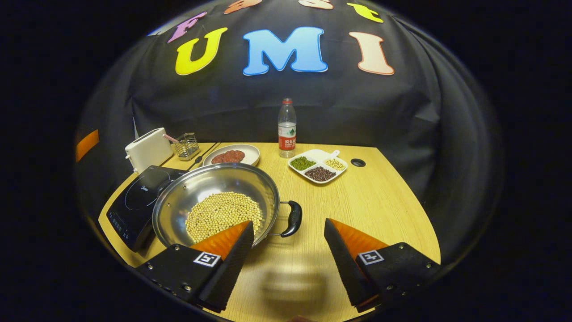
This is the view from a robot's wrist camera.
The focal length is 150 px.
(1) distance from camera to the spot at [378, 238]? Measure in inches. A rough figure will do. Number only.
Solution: 8
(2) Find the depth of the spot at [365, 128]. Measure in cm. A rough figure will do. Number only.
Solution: 52
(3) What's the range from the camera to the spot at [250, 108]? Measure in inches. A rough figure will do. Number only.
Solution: 22
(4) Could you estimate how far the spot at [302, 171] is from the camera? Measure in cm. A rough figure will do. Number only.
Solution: 40
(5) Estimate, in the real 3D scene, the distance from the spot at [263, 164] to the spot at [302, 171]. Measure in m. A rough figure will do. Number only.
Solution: 0.15
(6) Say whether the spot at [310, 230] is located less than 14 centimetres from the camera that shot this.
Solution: no
